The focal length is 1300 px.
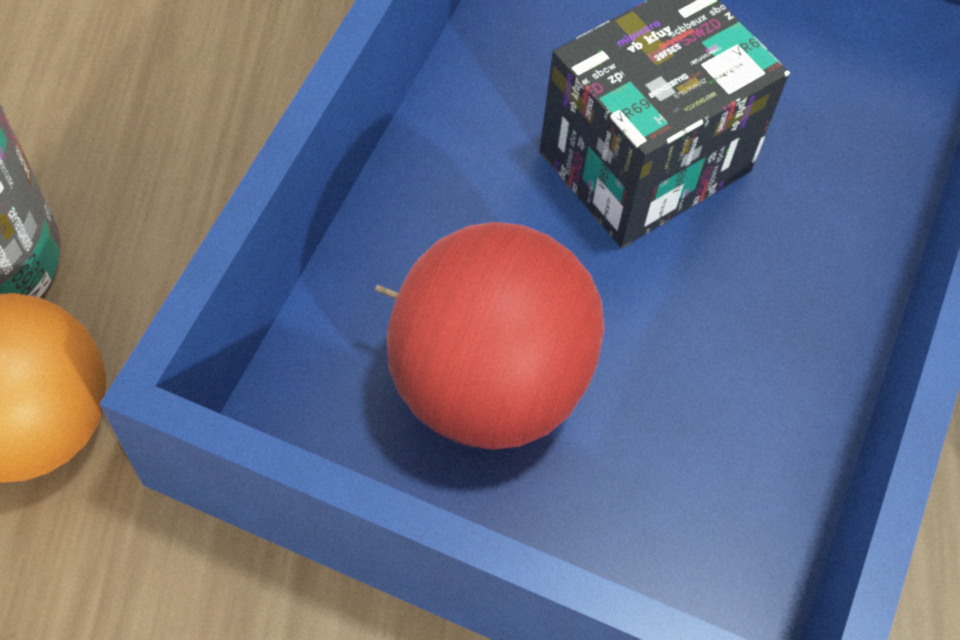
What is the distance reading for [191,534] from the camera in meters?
0.486

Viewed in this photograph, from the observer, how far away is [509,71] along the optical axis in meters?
0.590

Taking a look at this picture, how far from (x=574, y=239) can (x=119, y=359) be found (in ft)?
0.631

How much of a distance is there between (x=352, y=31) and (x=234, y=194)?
0.086 metres

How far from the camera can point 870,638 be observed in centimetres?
40.1

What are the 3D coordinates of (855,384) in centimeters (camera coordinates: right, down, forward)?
(15.1, 2.6, 52.2)

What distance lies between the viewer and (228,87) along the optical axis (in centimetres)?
58.3

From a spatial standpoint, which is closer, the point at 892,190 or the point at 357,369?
the point at 357,369

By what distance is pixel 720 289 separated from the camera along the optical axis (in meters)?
0.540

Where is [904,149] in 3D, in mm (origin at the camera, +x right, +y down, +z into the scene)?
(188, -76, 578)

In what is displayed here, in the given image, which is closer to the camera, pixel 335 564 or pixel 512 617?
pixel 512 617

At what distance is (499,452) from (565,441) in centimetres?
2.6

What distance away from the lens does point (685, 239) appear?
0.551m

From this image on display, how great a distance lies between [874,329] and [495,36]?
215mm

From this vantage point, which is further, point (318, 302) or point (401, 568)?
point (318, 302)

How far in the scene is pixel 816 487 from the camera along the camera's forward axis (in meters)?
0.501

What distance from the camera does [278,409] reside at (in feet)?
1.665
